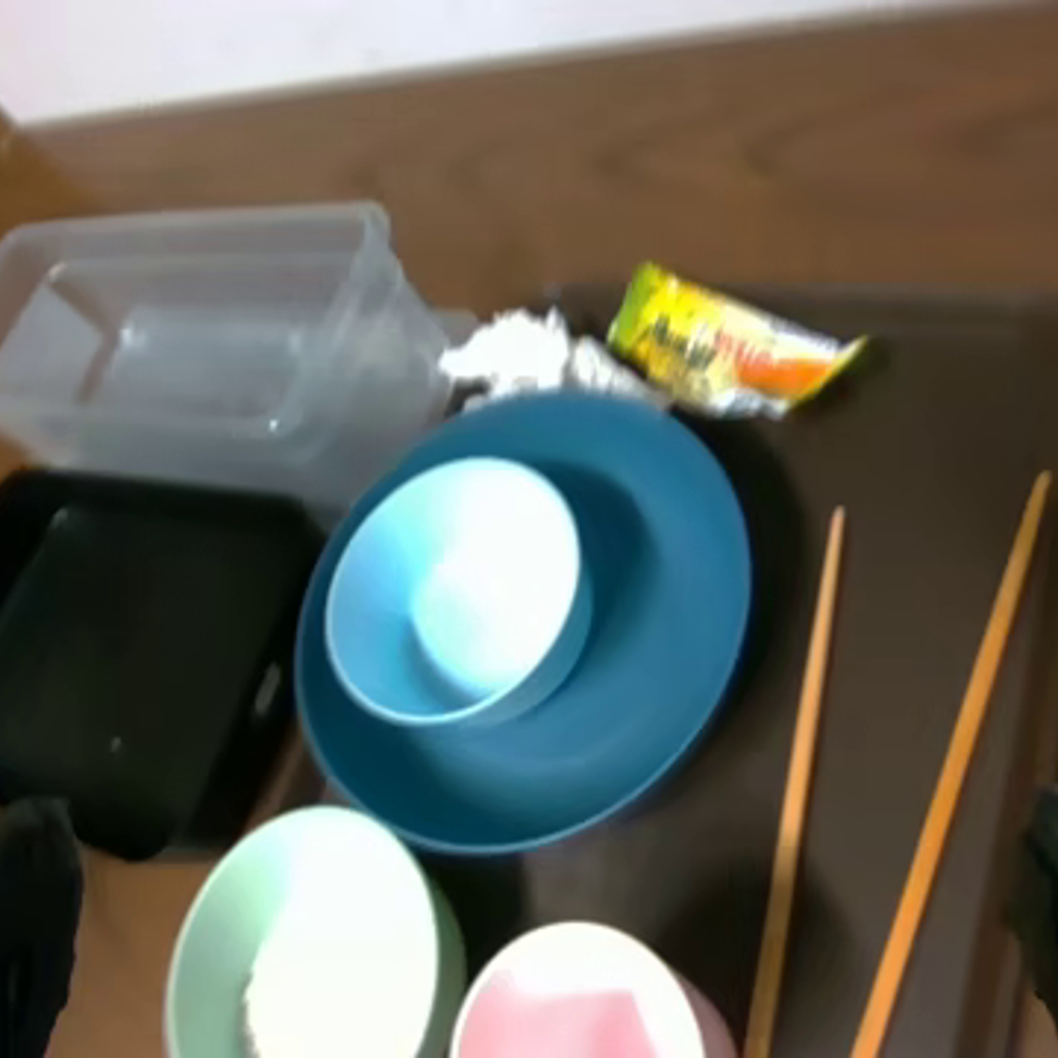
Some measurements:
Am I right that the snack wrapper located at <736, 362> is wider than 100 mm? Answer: No
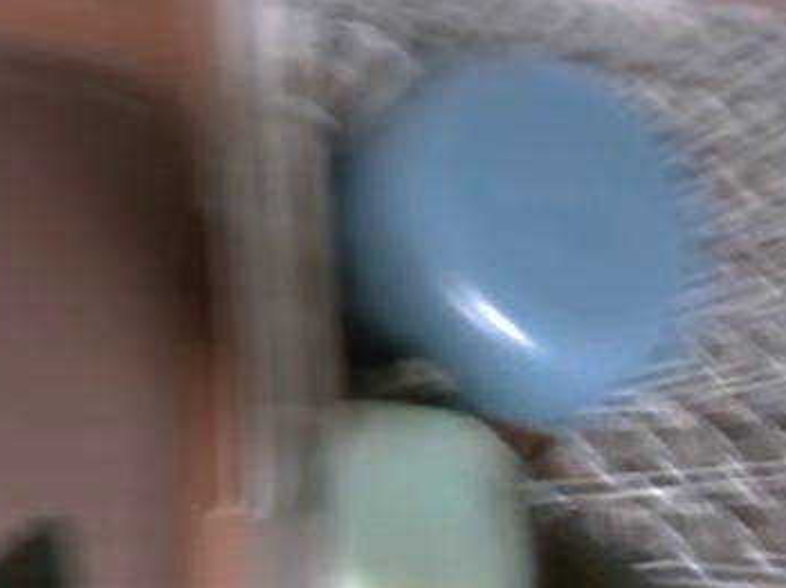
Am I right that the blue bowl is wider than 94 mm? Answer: Yes
